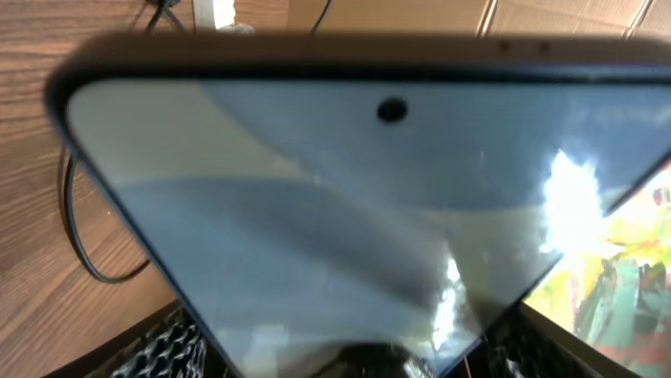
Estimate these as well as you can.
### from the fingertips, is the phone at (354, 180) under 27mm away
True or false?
false

